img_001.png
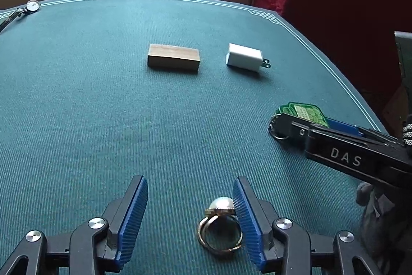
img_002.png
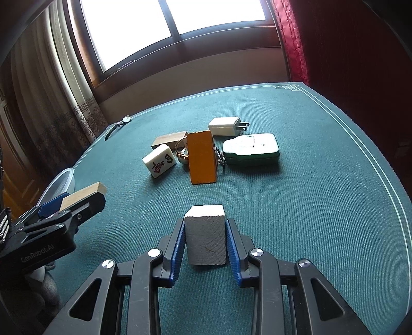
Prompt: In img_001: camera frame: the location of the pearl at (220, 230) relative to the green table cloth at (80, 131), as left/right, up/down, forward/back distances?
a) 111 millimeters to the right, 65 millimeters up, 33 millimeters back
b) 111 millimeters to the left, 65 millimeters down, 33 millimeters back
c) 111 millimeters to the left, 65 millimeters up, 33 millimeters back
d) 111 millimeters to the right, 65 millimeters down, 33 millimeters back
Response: d

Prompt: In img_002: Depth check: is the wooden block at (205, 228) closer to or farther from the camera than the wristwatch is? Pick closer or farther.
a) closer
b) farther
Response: a

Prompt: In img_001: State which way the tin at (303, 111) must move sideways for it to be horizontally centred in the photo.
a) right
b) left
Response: b

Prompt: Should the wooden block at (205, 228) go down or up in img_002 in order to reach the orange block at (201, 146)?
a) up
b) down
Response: a

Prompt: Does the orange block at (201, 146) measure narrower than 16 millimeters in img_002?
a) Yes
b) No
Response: b

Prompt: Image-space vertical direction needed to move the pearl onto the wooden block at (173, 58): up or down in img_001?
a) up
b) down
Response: a

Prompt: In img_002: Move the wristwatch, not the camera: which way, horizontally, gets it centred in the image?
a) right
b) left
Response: a

